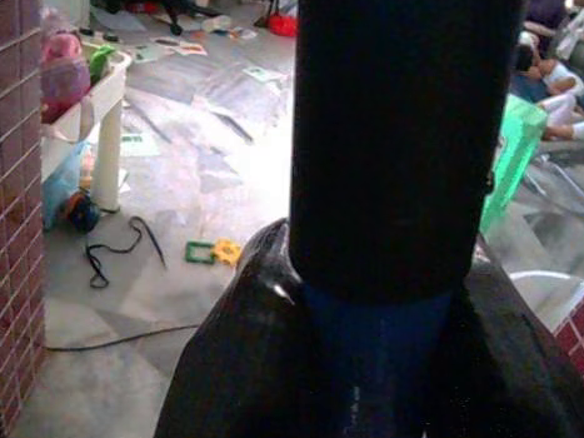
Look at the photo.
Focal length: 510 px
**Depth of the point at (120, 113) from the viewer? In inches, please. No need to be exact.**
44 inches

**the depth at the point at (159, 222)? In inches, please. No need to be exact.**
50 inches

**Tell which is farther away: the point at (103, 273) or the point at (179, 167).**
the point at (179, 167)

